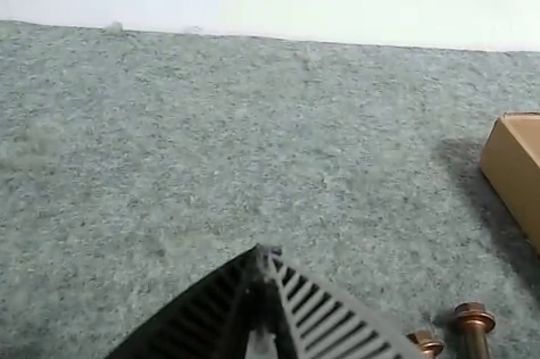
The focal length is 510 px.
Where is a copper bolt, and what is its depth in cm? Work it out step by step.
Location: (433, 347)
Edge pixels: (413, 332), (439, 353)
Apparent size = sqrt((439 - 413)**2 + (353 - 332)**2) = 33 px
Actual size ~ 1.5 cm
Depth = focal length * actual size / apparent size = 510 * 1.5 / 33 = 23.2 cm
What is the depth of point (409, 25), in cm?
47.6
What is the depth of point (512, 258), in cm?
29.4
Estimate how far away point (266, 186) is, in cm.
30.8
